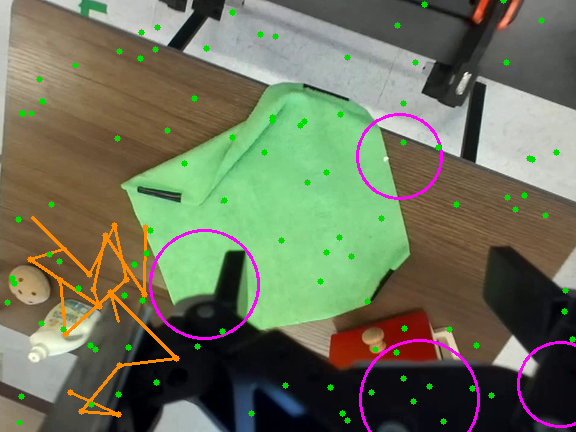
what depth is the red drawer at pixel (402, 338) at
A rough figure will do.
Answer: 46 centimeters
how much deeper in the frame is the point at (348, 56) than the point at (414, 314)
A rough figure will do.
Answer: 56 centimeters
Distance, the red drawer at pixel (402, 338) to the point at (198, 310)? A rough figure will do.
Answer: 39 centimeters
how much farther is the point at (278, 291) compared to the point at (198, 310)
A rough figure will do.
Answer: 42 centimeters
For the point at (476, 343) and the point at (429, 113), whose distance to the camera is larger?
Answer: the point at (429, 113)
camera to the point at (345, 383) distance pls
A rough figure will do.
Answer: 8 centimeters
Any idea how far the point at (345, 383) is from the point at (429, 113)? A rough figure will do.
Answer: 108 centimeters
